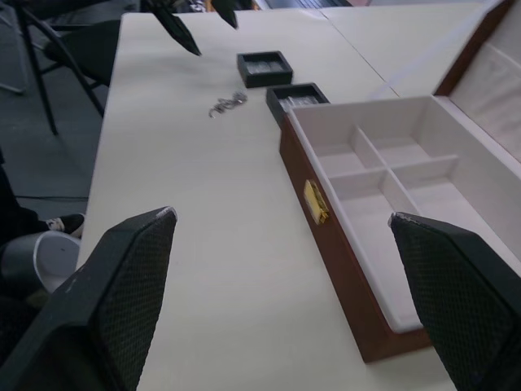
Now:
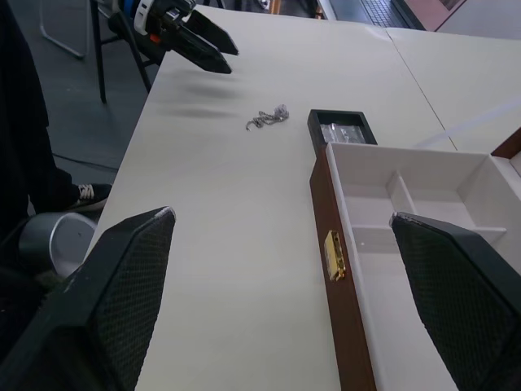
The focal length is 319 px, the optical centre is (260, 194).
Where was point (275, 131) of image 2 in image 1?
[237, 114]
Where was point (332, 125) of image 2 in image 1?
[289, 98]
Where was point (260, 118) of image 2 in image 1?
[220, 104]
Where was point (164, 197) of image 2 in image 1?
[145, 189]
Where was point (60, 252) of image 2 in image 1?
[46, 269]
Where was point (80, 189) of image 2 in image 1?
[49, 224]
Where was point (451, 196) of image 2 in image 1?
[407, 140]
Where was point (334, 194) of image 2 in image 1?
[303, 150]
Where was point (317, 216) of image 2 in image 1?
[293, 177]
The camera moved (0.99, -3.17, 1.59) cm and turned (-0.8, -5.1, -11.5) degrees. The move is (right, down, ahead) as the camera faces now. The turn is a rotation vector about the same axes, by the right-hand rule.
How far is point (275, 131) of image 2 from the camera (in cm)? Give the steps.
Same point in image 1: (237, 114)
Lens distortion: small
Corrected for the turn = (237, 114) rotated by (0.8, 5.1, 11.5) degrees = (282, 109)
Parallax in y = 109 - 131 = -22 px
Pixels from centre = 109 - 194 = -85 px
Depth = (focal length * move down - pixels from centre * move ahead) / parallax = (319 * (-3.17) - (-85) * 1.59) / (-22) = (-1011.23 - (-135.15)) / (-22) = -876.08 / (-22) = 39.8 cm
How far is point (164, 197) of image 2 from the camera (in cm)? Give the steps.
Same point in image 1: (145, 189)
Lens distortion: small
Corrected for the turn = (145, 189) rotated by (0.8, 5.1, 11.5) degrees = (180, 165)
Parallax in y = 165 - 197 = -32 px
Pixels from centre = 165 - 194 = -29 px
Depth = (focal length * move down - pixels from centre * move ahead) / parallax = (319 * (-3.17) - (-29) * 1.59) / (-32) = (-1011.23 - (-46.11)) / (-32) = -965.12 / (-32) = 30.2 cm
